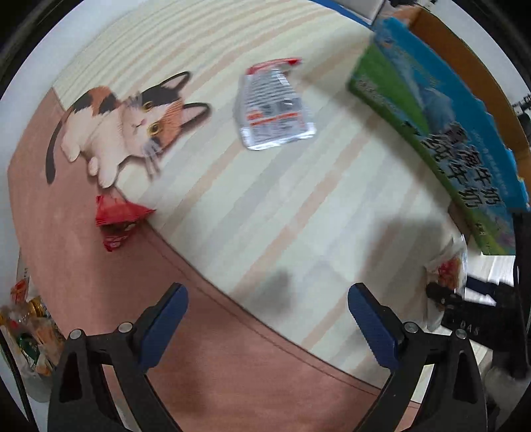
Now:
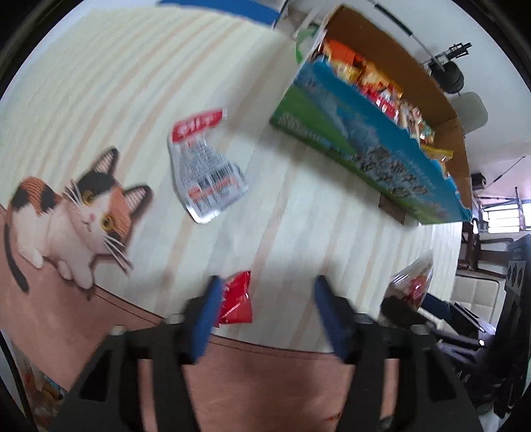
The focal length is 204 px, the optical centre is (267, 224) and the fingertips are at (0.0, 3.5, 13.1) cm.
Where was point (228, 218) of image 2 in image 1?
[283, 154]
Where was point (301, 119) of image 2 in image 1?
[377, 84]
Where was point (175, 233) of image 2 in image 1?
[218, 153]
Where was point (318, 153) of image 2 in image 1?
[392, 129]
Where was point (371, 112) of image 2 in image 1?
[447, 77]
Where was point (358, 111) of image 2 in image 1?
[434, 75]
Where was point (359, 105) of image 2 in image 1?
[435, 68]
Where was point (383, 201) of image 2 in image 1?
[453, 208]
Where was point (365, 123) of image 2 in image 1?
[441, 91]
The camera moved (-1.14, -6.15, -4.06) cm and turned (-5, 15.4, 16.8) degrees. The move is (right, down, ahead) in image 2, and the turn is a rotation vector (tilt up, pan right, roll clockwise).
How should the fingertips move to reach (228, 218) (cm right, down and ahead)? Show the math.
Same point in image 1: (283, 154)
Lens distortion: small
Without the rotation = (283, 154) rotated by (5, -15.4, -16.8) degrees = (203, 138)
Shift in y = 138 - 218 = -80 px
Pixels from centre = 138 - 224 = -86 px
Depth = (focal length * move down - pixels from centre * move ahead) / shift = (204 * (-6.15) - (-86) * (-4.06)) / (-80) = (-1254.6 - 349.16) / (-80) = -1603.76 / (-80) = 20.0 cm
Right of the camera = (x - centre x) * depth / focal length = (228 - 267) * 20.0 / 204 = -3.8 cm
Down from the camera = (y - centre y) * depth / focal length = (218 - 224) * 20.0 / 204 = -0.6 cm
From the fingertips = (right, down, depth) - fingertips = (-3.8, -0.6, 20.0) - (0.0, 3.5, 13.1) = (-3.8, -4.1, 6.9) cm
Between the fingers? no
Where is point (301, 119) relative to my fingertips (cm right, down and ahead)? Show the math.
Same point in image 1: (377, 84)
Lens distortion: too large to triangulate
Estimated depth ~ 18.2 cm
Right of the camera ~ 3.4 cm
Down from the camera ~ -10.5 cm
From the fingertips = (right, down, depth) - fingertips = (3.4, -10.5, 18.2) - (0.0, 3.5, 13.1) = (3.4, -14.0, 5.1) cm
Between the fingers? no
